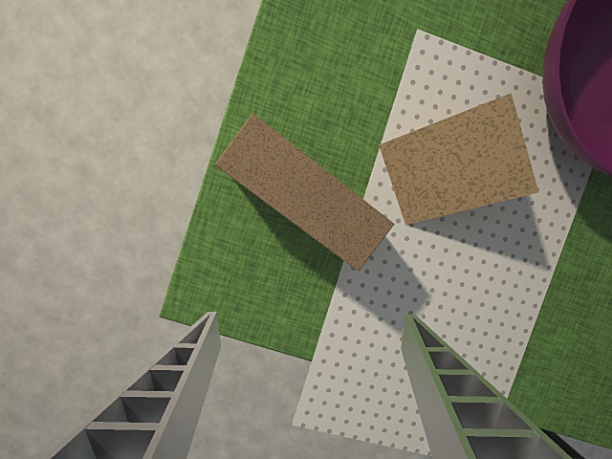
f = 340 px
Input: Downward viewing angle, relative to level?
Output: 82 deg.
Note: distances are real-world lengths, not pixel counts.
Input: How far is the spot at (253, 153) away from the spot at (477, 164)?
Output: 17.7 centimetres.
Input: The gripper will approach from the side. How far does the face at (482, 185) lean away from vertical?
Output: 54 deg.
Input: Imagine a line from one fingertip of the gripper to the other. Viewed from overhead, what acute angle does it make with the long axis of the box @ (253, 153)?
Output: 37 deg.
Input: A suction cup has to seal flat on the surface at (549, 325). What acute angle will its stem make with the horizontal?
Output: 90 deg.
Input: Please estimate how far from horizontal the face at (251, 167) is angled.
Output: 0 deg.
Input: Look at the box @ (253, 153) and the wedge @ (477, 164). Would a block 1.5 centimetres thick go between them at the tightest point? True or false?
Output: True.
